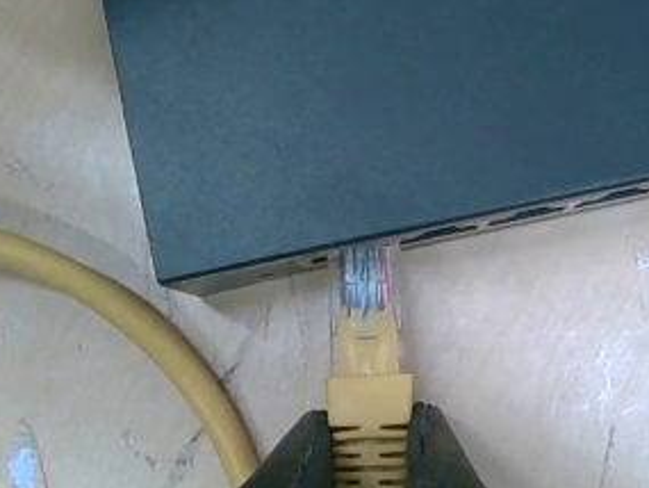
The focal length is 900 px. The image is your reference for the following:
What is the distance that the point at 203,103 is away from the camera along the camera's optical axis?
13.4cm

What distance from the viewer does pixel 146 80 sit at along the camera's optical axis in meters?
0.136

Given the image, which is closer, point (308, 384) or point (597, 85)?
point (597, 85)

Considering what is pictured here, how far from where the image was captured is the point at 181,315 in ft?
0.513

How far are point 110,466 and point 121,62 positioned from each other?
67 mm

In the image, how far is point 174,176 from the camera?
134 mm

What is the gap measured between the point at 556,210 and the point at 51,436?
93 mm

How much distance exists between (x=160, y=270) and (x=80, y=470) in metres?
0.045

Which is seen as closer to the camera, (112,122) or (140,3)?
(140,3)

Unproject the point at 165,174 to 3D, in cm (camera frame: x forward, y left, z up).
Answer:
(13.4, 2.3, 1.0)

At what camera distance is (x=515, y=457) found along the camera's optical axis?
0.148m

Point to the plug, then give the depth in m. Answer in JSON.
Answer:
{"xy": [365, 297], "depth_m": 0.137}

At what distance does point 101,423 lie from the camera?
15.6cm

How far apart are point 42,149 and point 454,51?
0.075 m

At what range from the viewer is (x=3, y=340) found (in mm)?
159

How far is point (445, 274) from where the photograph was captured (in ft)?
0.502

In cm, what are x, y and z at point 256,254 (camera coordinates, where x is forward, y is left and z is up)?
(13.2, 1.0, -0.2)
